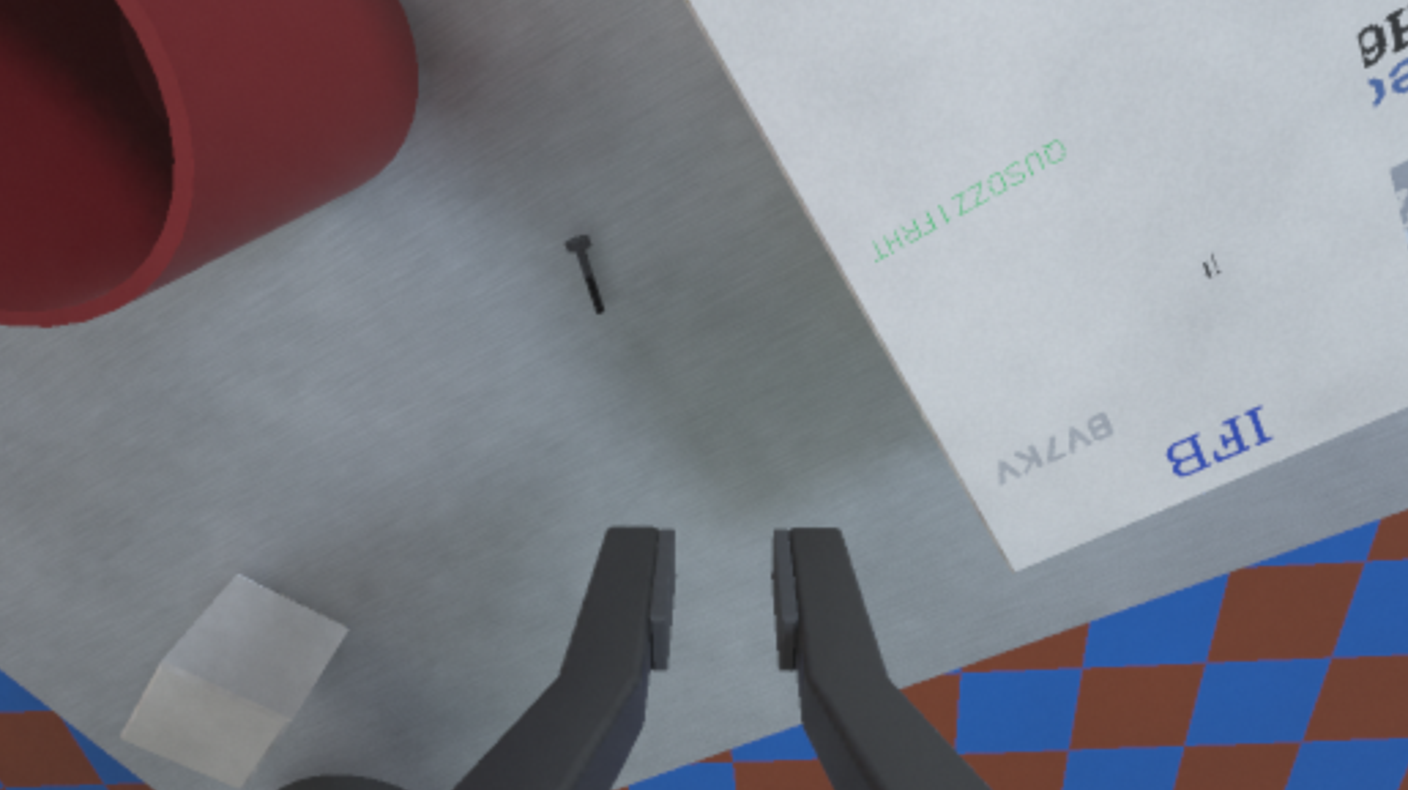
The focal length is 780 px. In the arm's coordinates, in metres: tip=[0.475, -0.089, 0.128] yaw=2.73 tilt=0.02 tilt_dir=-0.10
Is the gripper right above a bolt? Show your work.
Bolt: pixel (580, 252)
Going straight down, the gripper lands at: (733, 297)
Gap right in the picture: about -0.044 m
Gap up in the picture: about 0.015 m
Picture right, in the arm's axes = (cos(yaw), sin(yaw)) = (cos(2.73), sin(2.73)) = (-0.916, 0.400)
Picture up, in the arm's axes = (-sin(yaw), cos(yaw)) = (-0.400, -0.916)
Move = gap right * picture right + gap up * picture up = -0.044 * (-0.916, 0.400) + 0.015 * (-0.400, -0.916) = (0.034, -0.031) m
Target = tip + move = (0.475, -0.089) + (0.034, -0.031) = (0.509, -0.120) m
Length of the move = sqrt(0.034^2 + (-0.031)^2) = 0.046 m
Lined up (within 0.02 m)? 0.046 >= 0.02, so no
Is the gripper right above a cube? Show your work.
Cube: pixel (233, 682)
Going straight down, the gripper lands at: (733, 297)
Gap right in the picture: about -0.161 m
Gap up in the picture: about -0.119 m
Picture right, in the arm's axes = (cos(yaw), sin(yaw)) = (cos(2.73), sin(2.73)) = (-0.916, 0.400)
Picture up, in the arm's axes = (-sin(yaw), cos(yaw)) = (-0.400, -0.916)
Move = gap right * picture right + gap up * picture up = -0.161 * (-0.916, 0.400) + (-0.119) * (-0.400, -0.916) = (0.195, 0.045) m
Target = tip + move = (0.475, -0.089) + (0.195, 0.045) = (0.670, -0.044) m
Length of the move = sqrt(0.195^2 + 0.045^2) = 0.200 m
Lined up (within 0.02 m)? 0.200 >= 0.02, so no
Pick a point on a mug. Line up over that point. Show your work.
Mug: pixel (222, 36)
Going straight down, the gripper lands at: (733, 297)
Gap right in the picture: about -0.085 m
Gap up in the picture: about 0.074 m
Picture right, in the arm's axes = (cos(yaw), sin(yaw)) = (cos(2.73), sin(2.73)) = (-0.916, 0.400)
Picture up, in the arm's axes = (-sin(yaw), cos(yaw)) = (-0.400, -0.916)
Move = gap right * picture right + gap up * picture up = -0.085 * (-0.916, 0.400) + 0.074 * (-0.400, -0.916) = (0.048, -0.102) m
Target = tip + move = (0.475, -0.089) + (0.048, -0.102) = (0.523, -0.191) m
Length of the move = sqrt(0.048^2 + (-0.102)^2) = 0.113 m
Lined up to begin with (within 0.02 m)? 0.113 >= 0.02, so no
